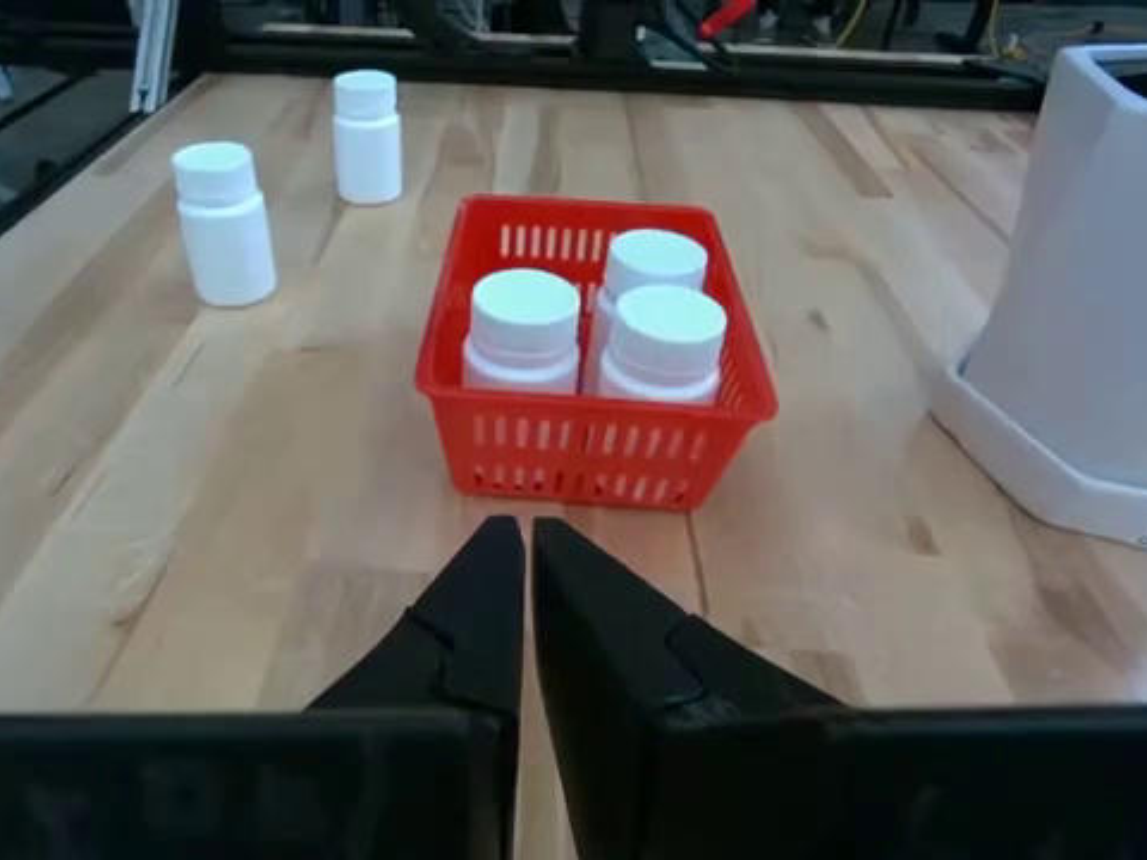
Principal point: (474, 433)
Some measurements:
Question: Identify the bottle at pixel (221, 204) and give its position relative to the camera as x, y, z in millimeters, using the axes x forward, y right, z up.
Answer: [354, -113, 102]

